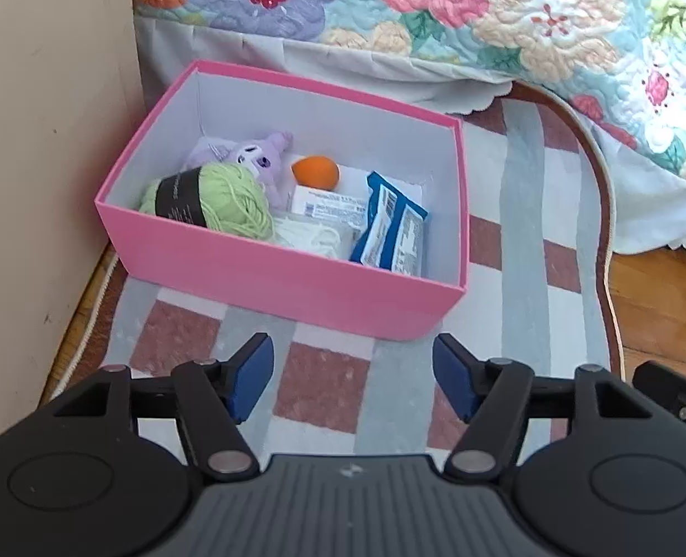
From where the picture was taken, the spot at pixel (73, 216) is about 0.289 metres away.
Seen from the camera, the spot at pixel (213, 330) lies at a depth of 0.349 metres.
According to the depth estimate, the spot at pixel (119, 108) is 0.309 metres from the camera.
